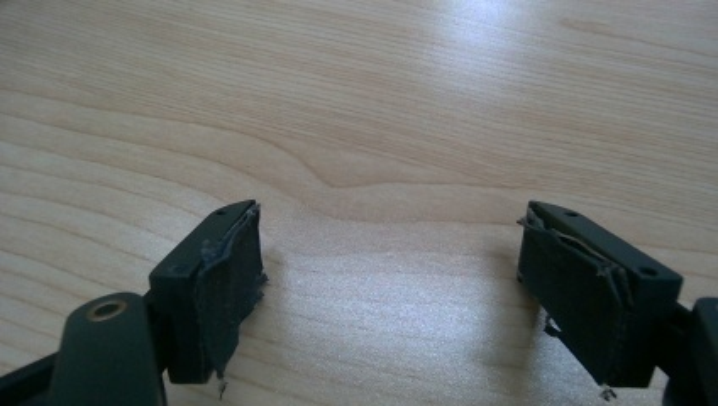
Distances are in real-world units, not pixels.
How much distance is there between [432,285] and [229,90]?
0.343 feet

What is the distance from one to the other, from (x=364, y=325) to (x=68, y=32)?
0.575 ft

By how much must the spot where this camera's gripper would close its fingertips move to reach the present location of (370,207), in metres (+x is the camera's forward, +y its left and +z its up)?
(0.007, 0.005, 0.005)

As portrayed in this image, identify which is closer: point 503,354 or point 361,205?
point 503,354

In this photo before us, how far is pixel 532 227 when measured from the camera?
84 millimetres

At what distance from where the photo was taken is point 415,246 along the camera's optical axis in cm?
11.4

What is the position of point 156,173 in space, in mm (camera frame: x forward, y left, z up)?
(125, 69, 10)

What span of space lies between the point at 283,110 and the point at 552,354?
117mm

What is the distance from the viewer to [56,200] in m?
0.120

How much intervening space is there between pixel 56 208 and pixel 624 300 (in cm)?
15.5

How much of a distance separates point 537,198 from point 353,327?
73 mm

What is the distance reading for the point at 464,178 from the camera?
124 mm

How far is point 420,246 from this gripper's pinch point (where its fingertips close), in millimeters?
13

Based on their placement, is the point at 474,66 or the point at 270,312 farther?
the point at 474,66

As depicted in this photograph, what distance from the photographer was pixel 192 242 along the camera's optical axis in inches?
2.79

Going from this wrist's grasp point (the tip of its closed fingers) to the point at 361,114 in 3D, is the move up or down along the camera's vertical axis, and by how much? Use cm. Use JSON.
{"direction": "up", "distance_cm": 3.9}

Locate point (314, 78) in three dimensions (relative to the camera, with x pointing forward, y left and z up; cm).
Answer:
(14.5, 1.7, 4.9)

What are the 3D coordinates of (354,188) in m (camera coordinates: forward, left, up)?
(0.123, 0.001, 0.005)

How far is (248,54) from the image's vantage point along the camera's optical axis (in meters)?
0.152

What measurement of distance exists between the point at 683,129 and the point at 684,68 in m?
0.033

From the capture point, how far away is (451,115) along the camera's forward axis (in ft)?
0.448

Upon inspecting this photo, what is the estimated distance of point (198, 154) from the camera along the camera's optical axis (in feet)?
0.423

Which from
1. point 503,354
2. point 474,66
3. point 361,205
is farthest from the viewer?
point 474,66

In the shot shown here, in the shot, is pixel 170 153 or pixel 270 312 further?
pixel 170 153

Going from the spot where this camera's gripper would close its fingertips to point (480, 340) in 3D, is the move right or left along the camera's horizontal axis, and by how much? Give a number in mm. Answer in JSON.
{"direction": "right", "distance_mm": 25}

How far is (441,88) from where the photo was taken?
0.468 feet

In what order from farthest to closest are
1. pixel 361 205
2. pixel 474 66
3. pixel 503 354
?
pixel 474 66
pixel 361 205
pixel 503 354
